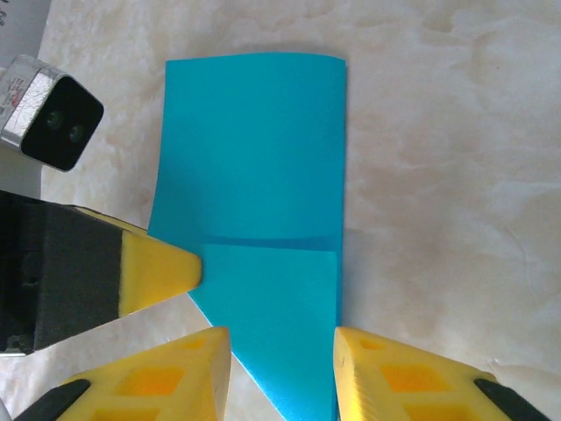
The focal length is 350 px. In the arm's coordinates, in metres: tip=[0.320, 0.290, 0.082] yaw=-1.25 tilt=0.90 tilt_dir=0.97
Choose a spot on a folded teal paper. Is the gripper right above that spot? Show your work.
Folded teal paper: at (255, 158)
Spot straight below the gripper: (382, 324)
Gap right in the image ~ -0.060 m
Gap up in the image ~ 0.086 m
Image right, in the arm's axes = (cos(yaw), sin(yaw)) = (cos(-1.25), sin(-1.25)) = (0.315, -0.949)
Image up, in the arm's axes = (-sin(yaw), cos(yaw)) = (0.949, 0.315)
Move = gap right * image right + gap up * image up = -0.060 * (0.315, -0.949) + 0.086 * (0.949, 0.315) = (0.063, 0.084) m
Goal = tip + move = (0.320, 0.290) + (0.063, 0.084) = (0.383, 0.374) m
Distance to move = sqrt(0.063**2 + 0.084**2) = 0.105 m
Lined up (within 0.02 m)? 0.105 >= 0.02, so no
